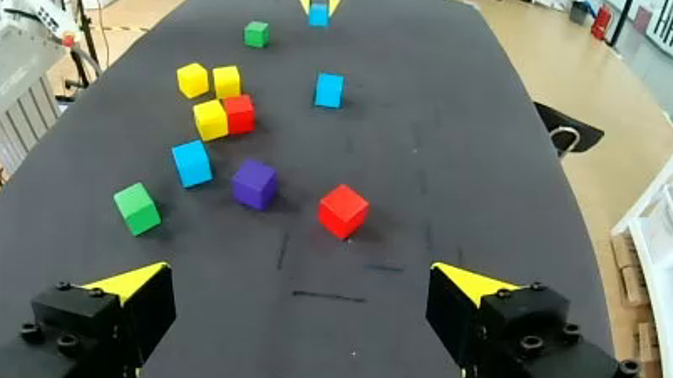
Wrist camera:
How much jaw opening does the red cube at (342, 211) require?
~3.8 cm
